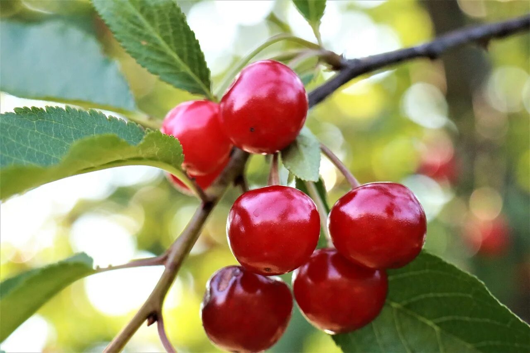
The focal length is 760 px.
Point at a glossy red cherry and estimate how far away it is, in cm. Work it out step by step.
Location: (378, 226)
Opposite edges: (328, 222), (425, 228)
Size in the image = √((425 − 328)² + (228 − 222)²) = 97 px
Physical size ≈ 2.0 cm
Depth = focal length × physical size ÷ size in the image = 760 × 2.0 ÷ 97 = 15.7 cm
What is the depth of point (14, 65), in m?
0.197
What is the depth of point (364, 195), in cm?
15.8
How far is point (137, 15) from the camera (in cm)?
17.6
